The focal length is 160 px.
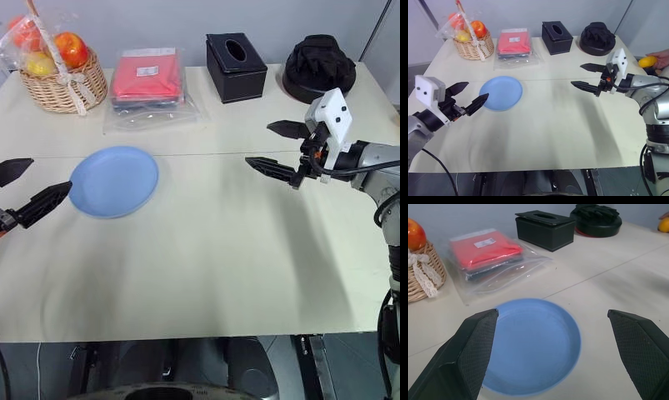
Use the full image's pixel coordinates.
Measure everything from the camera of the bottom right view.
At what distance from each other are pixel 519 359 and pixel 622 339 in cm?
20.1

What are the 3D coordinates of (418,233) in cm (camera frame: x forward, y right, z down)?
(35.6, -27.0, -15.6)

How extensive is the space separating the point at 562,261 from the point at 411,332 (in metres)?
0.416

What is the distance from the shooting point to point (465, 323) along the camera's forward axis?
0.074 meters

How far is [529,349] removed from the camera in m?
0.271

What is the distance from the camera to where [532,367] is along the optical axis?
24.7 cm

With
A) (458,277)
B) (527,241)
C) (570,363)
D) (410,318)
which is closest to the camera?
(570,363)

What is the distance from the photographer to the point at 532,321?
31.7cm

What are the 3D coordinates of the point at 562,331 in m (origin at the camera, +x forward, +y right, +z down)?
(0.294, 0.043, 0.051)

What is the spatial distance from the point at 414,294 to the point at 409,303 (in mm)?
29

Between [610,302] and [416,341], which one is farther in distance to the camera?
[610,302]

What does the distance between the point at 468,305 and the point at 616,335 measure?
338mm

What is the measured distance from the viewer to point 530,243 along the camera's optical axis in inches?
24.06

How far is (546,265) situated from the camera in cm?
48.8

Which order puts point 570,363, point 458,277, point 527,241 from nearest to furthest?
point 570,363 < point 458,277 < point 527,241

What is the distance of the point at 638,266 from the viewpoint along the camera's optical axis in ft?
1.527

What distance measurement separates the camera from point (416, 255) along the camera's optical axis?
33.8 centimetres

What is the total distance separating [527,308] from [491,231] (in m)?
0.360

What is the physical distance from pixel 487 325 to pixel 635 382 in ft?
0.253

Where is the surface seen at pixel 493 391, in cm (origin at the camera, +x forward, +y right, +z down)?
(20.7, -5.8, 11.4)

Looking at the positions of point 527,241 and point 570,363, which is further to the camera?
point 527,241

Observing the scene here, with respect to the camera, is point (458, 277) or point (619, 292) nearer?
point (619, 292)

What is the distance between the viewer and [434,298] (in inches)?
15.33
